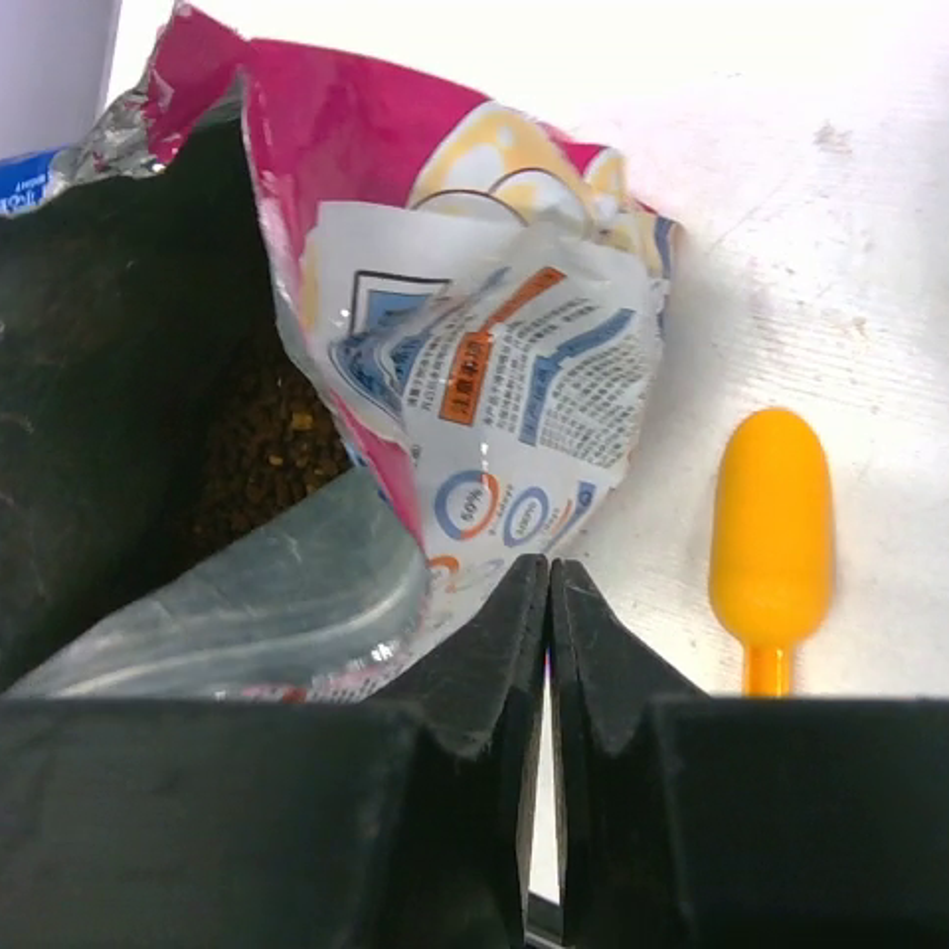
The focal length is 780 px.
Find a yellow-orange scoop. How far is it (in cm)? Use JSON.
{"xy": [772, 572], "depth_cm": 36.2}
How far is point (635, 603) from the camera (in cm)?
42.3
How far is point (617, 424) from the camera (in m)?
0.306
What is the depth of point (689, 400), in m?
0.409
